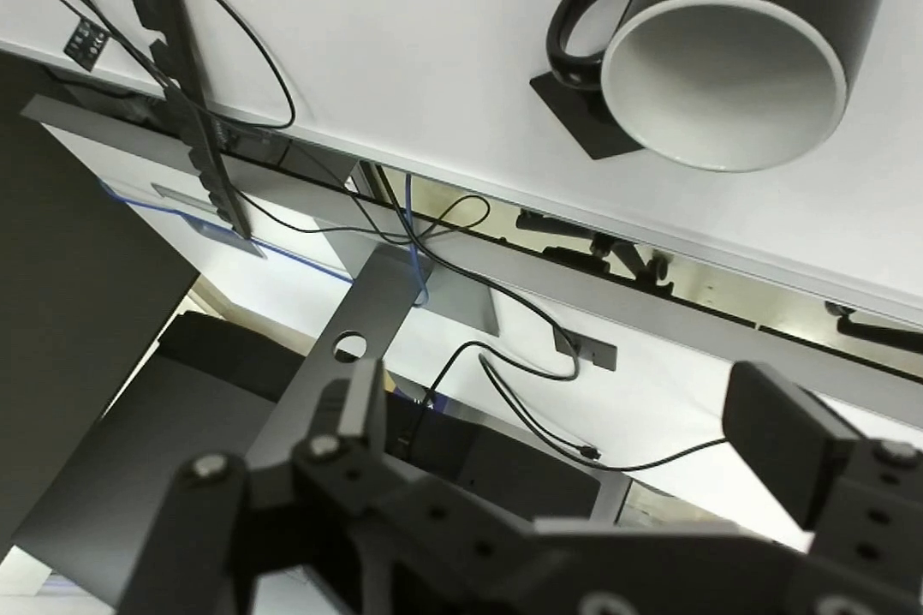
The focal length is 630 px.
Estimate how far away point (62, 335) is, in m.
1.22
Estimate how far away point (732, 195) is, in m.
0.40
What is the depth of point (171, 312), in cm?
145.9
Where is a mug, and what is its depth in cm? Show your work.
Location: (727, 85)
Endpoints: (566, 85), (853, 85)
Span in pixels = 853 − 566 = 287 px
Physical span ≈ 11.1 cm
Depth = focal length × physical span / span in pixels = 630 × 11.1 / 287 = 24.4 cm
